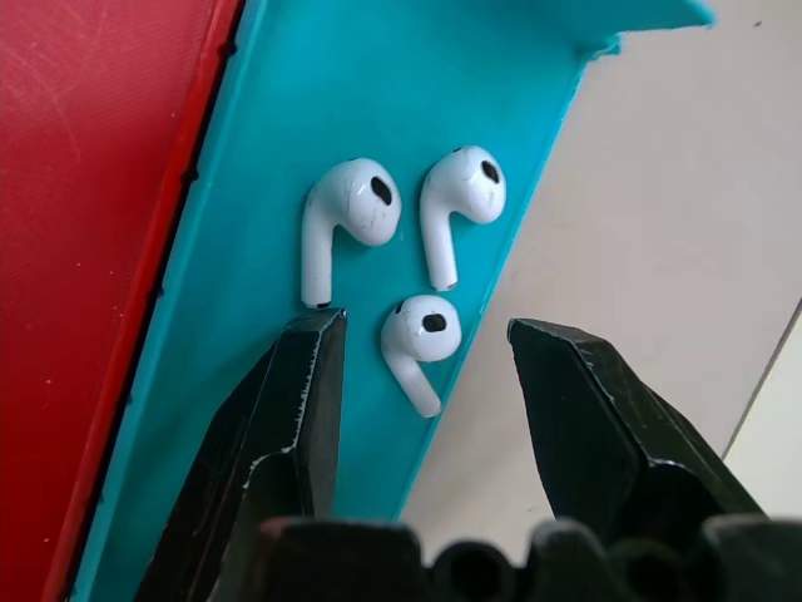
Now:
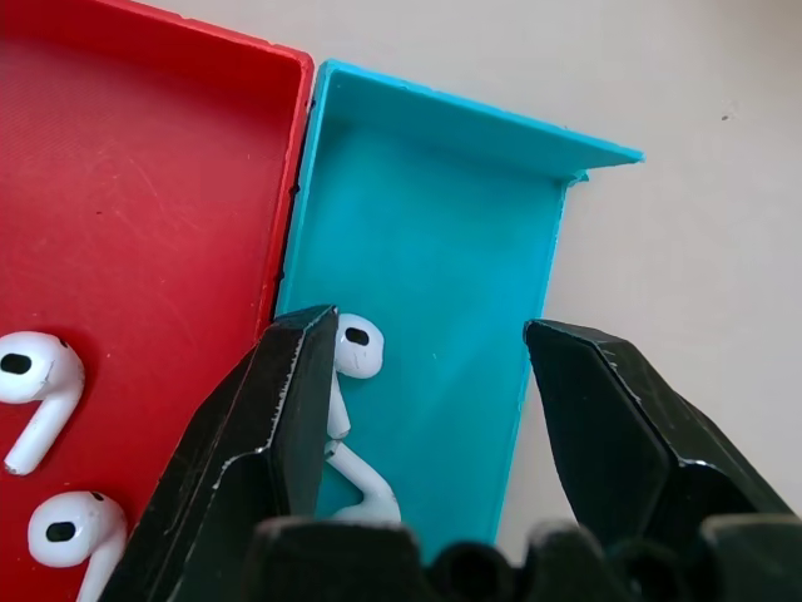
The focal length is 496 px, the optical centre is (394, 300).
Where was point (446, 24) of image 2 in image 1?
out of view
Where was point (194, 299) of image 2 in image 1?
[86, 90]
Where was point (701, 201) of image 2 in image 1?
[706, 118]
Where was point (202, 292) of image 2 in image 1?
[99, 83]
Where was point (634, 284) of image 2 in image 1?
[623, 195]
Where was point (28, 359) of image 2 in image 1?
out of view
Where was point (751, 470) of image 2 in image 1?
on the gripper
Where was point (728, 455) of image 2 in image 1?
on the gripper
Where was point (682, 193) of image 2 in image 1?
[692, 104]
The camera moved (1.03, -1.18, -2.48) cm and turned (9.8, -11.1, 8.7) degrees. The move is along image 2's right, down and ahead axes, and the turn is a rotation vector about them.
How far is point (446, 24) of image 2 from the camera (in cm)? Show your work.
Same point in image 1: out of view, so can't triangulate
Depth ~ 12.2 cm
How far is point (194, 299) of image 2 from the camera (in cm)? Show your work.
Same point in image 1: (86, 90)
Lens distortion: small
Without the rotation = (86, 90) rotated by (-9.8, 11.1, -8.7) degrees = (199, 233)
Disparity in y = 233 - 299 = -66 px
Pixels from centre = 233 - 300 = -67 px
Depth = (focal length * move down - pixels from centre * move ahead) / disparity = (496 * (-1.18) - (-67) * (-2.48)) / (-66) = (-585.28 - 166.16) / (-66) = -751.44 / (-66) = 11.4 cm
